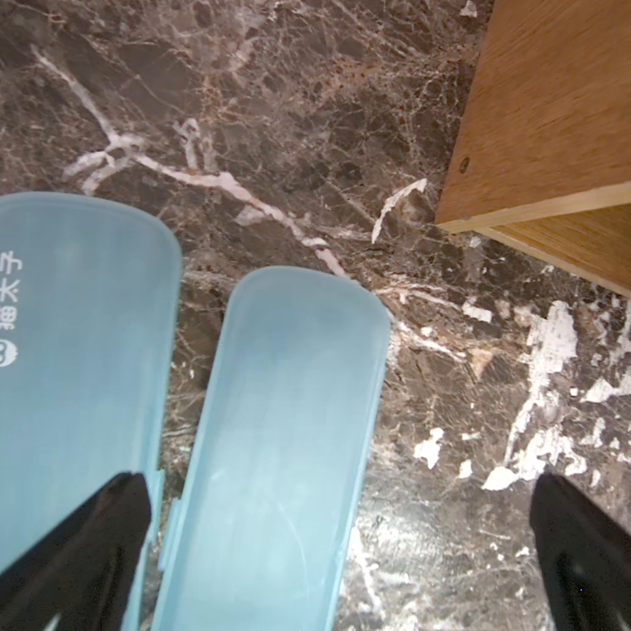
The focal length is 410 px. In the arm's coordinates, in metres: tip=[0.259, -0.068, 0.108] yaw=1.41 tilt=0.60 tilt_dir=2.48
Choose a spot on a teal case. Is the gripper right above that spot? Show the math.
Teal case: at (52, 388)
Going straight down, the gripper lands at: (277, 399)
Offset right in the image ≈ -0.083 m
Offset up in the image ≈ 0.010 m
Image right, in the arm's axes = (cos(yaw), sin(yaw)) = (cos(1.41), sin(1.41)) = (0.160, 0.987)
Image up, in the arm's axes = (-sin(yaw), cos(yaw)) = (-0.987, 0.160)
Move = offset right × image right + offset up × image up = -0.083 × (0.160, 0.987) + 0.010 × (-0.987, 0.160) = (-0.023, -0.080) m
New position = tip + move = (0.259, -0.068) + (-0.023, -0.080) = (0.236, -0.148) m
Distance to move = √((-0.023)² + (-0.080)²) = 0.083 m
Lined up (within 0.02 m)? 0.083 ≥ 0.02, so no
